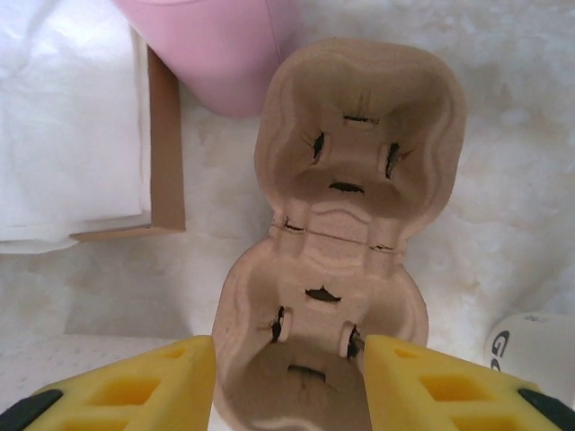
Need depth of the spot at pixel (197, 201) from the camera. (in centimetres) 27.9 cm
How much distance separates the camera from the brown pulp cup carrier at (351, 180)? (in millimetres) 234 mm
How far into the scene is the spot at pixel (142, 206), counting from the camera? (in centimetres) 23.2 cm
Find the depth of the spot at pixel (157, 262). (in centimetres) 27.9 cm
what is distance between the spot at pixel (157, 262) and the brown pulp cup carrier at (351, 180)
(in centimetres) 16.3 cm
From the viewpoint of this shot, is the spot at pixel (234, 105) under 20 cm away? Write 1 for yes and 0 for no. 0
